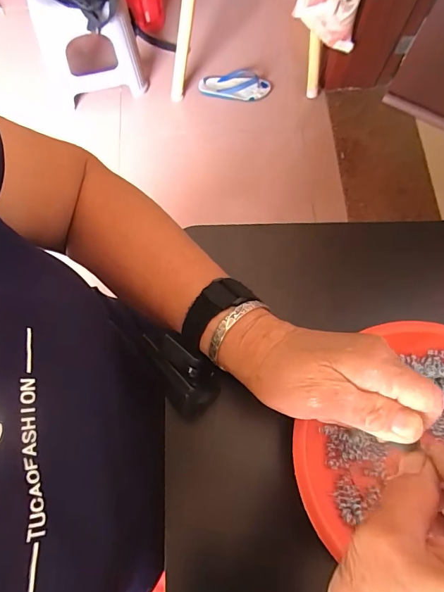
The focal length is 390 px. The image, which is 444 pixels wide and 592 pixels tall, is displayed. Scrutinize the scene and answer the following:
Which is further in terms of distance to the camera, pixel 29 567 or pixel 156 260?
pixel 156 260

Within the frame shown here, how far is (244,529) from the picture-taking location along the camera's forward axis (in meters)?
0.337

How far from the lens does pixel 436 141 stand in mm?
1392

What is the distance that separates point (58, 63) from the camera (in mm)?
1221

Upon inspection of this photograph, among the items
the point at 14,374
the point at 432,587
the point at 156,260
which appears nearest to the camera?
the point at 432,587

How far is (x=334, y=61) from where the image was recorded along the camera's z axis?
1.315 meters

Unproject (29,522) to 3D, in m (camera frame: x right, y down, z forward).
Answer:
(-0.090, 0.105, 0.172)

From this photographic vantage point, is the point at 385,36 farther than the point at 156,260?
Yes

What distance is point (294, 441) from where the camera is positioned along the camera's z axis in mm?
297

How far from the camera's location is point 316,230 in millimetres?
386

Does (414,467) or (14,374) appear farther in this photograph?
(414,467)

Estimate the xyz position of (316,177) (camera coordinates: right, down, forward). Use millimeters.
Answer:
(293, -378, 1316)

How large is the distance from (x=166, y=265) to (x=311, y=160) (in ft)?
3.813

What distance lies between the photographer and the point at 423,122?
1408 mm

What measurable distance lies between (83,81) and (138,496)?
1.348m

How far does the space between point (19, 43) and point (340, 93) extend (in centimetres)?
120.6

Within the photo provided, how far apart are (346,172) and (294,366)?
1.245 metres

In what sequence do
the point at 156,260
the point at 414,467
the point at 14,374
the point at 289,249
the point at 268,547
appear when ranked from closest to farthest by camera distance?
the point at 14,374 < the point at 414,467 < the point at 156,260 < the point at 268,547 < the point at 289,249

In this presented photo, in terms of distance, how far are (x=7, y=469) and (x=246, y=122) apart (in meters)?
1.406

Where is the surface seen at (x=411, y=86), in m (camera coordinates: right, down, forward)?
(0.614, -0.690, 1.383)

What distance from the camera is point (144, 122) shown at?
1397mm

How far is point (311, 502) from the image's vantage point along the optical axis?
0.924ft

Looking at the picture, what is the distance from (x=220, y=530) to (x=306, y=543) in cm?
7.2
